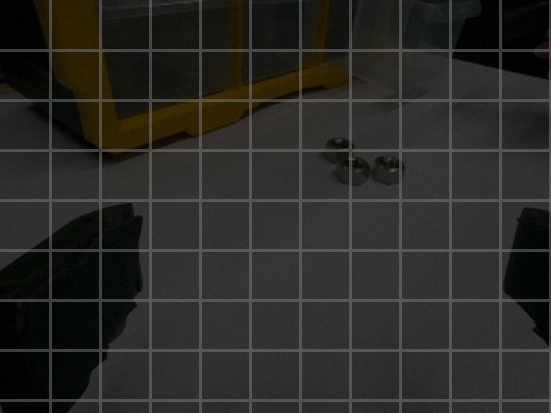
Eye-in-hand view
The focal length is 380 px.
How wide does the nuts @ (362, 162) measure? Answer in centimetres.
Roughly 2.4 centimeters.

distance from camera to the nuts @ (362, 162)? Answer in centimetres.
Roughly 26.8 centimeters.

